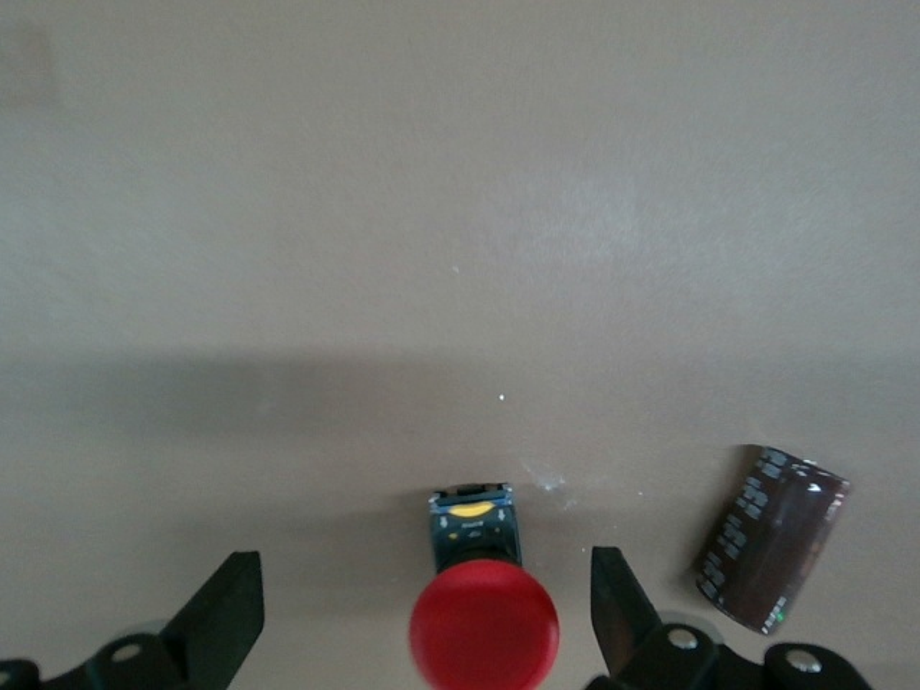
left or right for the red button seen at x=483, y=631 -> Right.
